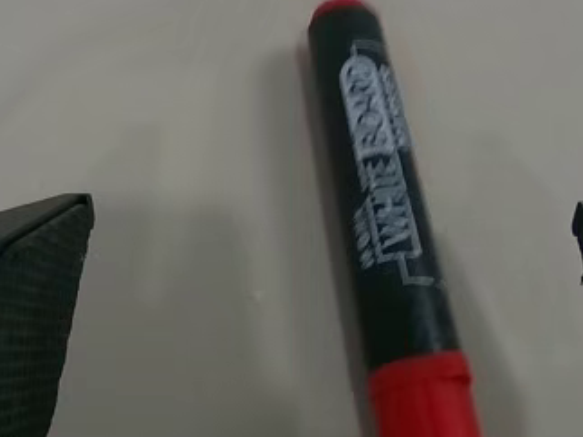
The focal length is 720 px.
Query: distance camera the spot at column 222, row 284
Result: 146 mm
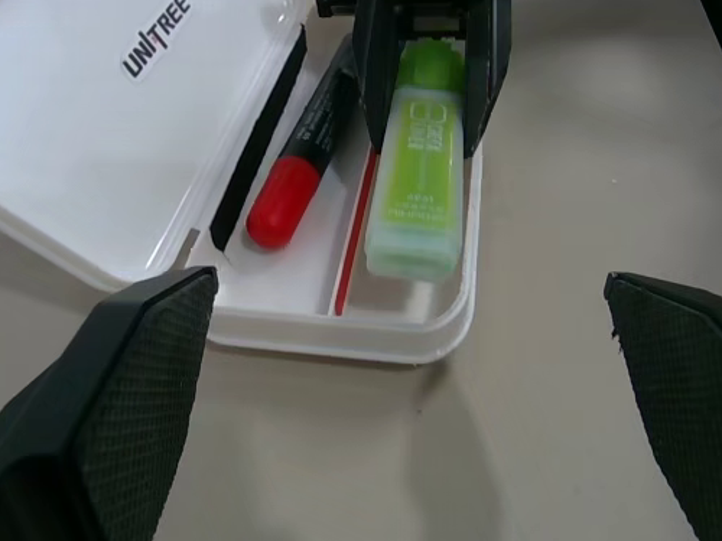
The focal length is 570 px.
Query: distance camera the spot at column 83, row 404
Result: 61 mm
